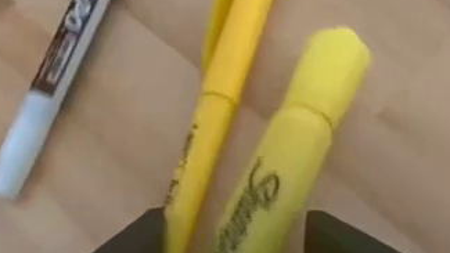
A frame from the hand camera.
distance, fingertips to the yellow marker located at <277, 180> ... 0.6in
